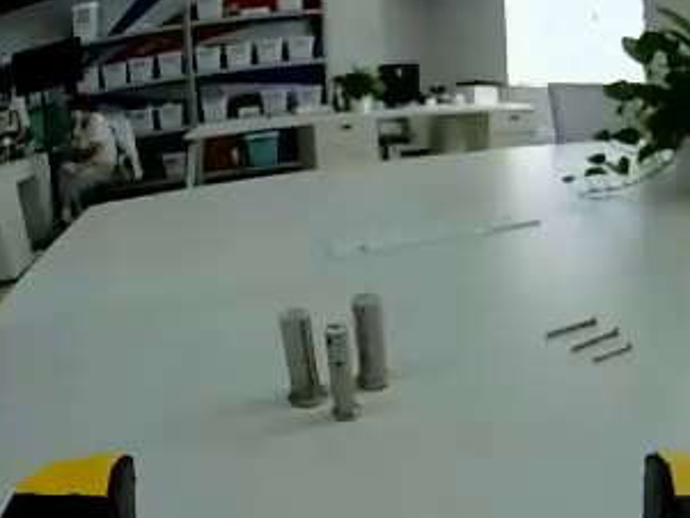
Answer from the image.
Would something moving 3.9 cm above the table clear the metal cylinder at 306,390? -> no
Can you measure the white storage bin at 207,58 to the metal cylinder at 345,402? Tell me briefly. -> Roughly 508.5 cm in a straight line.
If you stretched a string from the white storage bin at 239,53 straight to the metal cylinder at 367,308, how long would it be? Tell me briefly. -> Close to 504.4 cm.
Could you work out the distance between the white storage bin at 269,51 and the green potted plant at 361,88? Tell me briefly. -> ~202.1 cm
